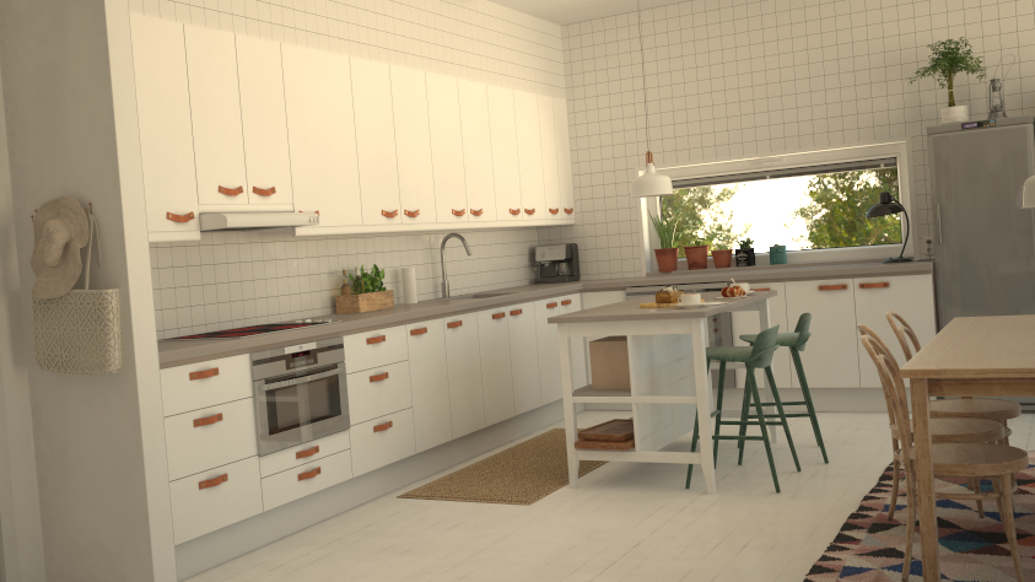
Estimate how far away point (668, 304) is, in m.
5.614
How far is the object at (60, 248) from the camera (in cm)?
415.7
